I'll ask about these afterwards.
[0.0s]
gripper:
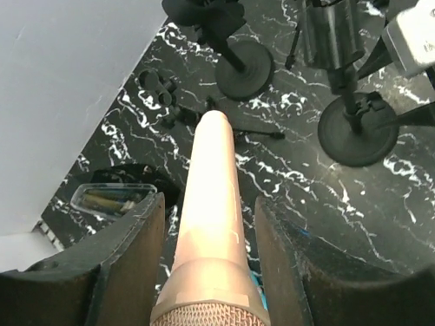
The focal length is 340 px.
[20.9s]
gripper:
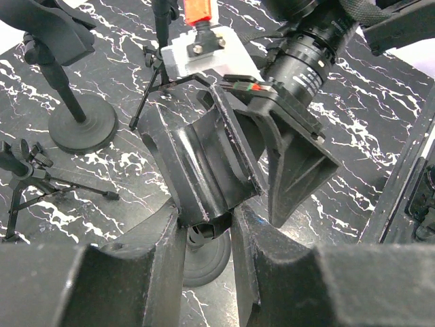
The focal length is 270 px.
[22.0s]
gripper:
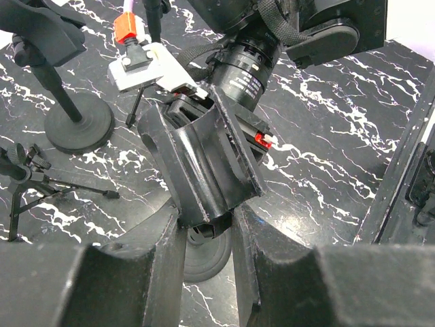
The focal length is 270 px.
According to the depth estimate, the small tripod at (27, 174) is 0.31 metres from the camera.
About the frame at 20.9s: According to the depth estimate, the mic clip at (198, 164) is 0.12 metres from the camera.
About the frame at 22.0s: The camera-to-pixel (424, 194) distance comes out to 0.46 metres.
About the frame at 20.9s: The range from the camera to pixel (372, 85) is 0.57 metres.
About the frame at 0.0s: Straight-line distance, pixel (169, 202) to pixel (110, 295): 0.57 metres.
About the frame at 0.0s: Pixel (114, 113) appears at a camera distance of 0.73 metres.
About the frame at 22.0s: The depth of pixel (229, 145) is 0.11 metres.
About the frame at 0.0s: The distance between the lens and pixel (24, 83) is 0.57 metres.
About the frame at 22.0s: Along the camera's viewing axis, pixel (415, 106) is 0.54 metres out.
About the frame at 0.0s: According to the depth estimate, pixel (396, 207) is 0.49 metres from the camera.
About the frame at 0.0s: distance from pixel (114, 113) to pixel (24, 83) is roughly 0.19 metres
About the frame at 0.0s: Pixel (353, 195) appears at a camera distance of 0.52 metres.
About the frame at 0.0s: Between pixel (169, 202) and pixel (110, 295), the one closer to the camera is pixel (110, 295).
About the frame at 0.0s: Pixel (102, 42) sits 0.64 metres from the camera.
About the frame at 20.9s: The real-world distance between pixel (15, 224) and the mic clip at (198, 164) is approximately 0.36 metres.
